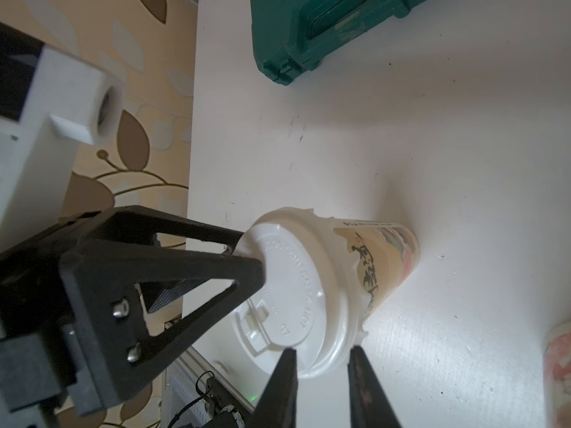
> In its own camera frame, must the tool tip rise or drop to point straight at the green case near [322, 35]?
Up
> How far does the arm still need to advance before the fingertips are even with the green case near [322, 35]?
0.281m
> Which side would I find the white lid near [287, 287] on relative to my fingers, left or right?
Left
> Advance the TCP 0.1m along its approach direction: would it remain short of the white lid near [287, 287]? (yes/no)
No
